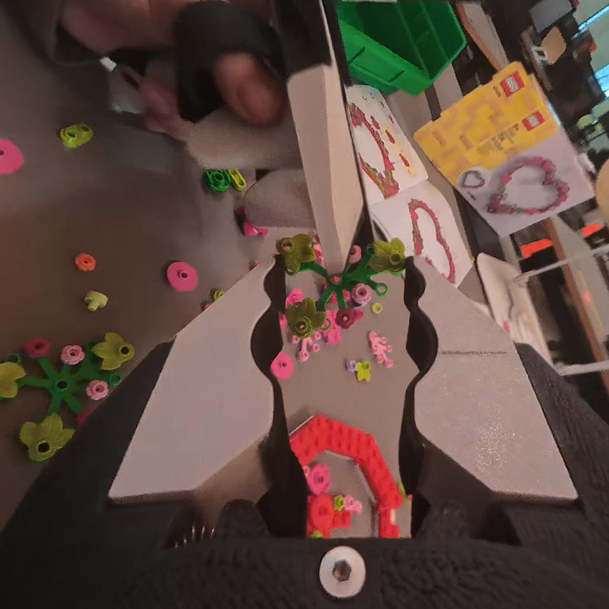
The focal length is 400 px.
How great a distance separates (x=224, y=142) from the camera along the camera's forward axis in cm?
14.4

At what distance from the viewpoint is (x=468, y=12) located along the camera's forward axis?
195.2cm

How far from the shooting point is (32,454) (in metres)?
0.15

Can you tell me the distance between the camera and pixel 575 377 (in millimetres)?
1508

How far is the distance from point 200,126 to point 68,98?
0.10 m

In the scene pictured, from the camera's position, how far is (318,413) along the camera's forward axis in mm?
243

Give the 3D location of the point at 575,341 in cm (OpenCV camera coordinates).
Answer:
(113.3, 14.8, 154.7)

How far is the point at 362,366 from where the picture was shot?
0.918ft

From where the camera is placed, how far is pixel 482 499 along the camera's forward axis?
0.06 m

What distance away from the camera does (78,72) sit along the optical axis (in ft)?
0.69

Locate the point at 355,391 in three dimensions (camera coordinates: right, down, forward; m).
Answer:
(0.037, 0.058, 0.271)

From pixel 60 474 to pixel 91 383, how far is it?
0.11 m

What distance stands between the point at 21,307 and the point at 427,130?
464 millimetres

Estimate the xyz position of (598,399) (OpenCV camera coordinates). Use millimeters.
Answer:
(1138, 362, 1425)

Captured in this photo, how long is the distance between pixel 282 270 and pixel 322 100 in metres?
0.05

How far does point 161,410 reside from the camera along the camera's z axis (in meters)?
0.08
